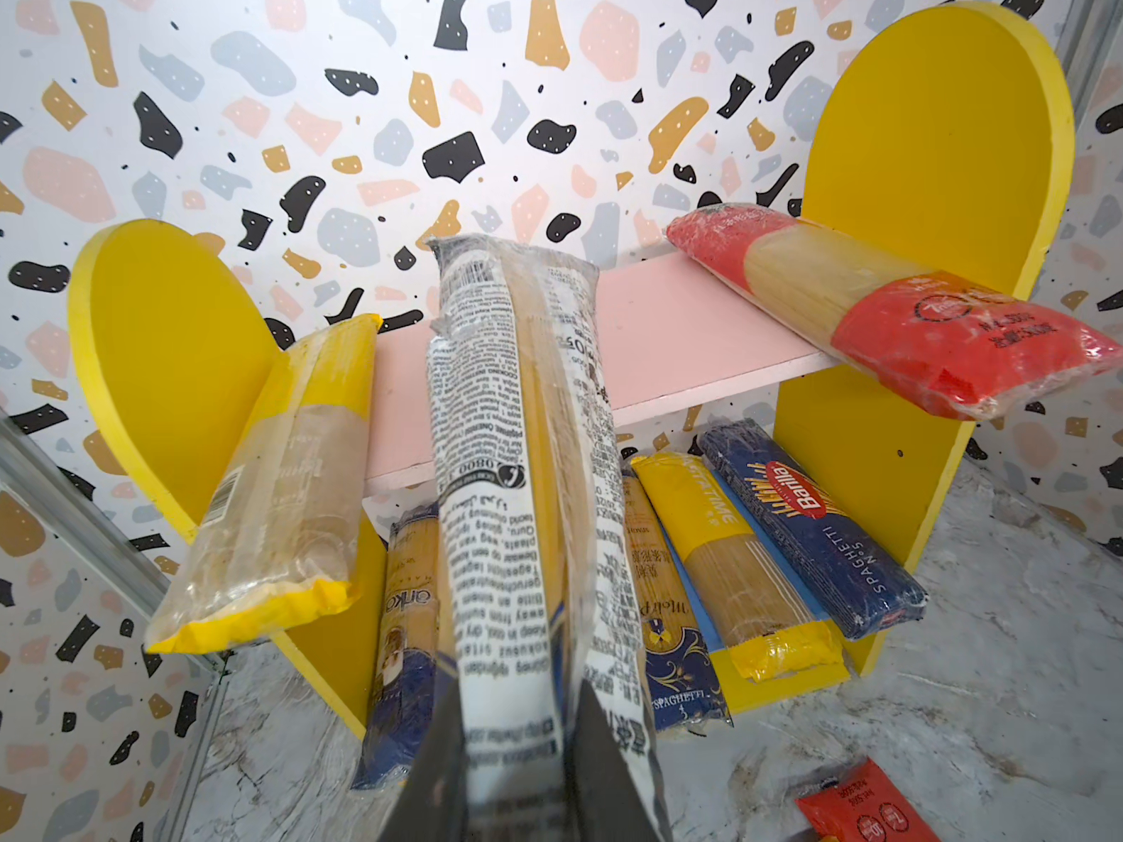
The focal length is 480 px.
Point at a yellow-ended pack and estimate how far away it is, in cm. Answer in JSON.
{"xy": [265, 573], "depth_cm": 19.8}
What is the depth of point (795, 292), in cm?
28.7
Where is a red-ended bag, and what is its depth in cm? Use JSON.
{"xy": [960, 346], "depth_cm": 21.0}
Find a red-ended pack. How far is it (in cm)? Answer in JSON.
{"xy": [861, 811], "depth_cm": 41.4}
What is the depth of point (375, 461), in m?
0.286
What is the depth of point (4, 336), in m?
0.464
